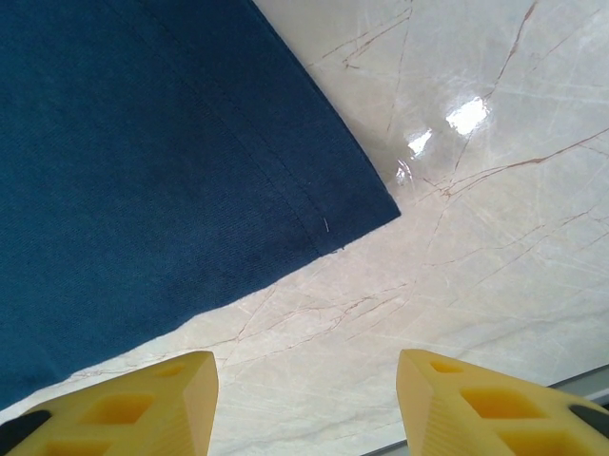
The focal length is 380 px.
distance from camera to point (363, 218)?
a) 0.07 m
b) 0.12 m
b

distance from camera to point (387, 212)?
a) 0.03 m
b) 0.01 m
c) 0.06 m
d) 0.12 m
d

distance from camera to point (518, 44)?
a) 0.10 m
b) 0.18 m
a

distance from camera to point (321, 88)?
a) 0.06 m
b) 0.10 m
b

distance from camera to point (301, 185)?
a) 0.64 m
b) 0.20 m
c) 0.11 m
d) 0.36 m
c

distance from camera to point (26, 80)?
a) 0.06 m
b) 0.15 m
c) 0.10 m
c

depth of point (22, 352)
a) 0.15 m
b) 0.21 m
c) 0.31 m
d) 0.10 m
a

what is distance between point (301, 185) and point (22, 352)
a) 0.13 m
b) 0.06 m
a

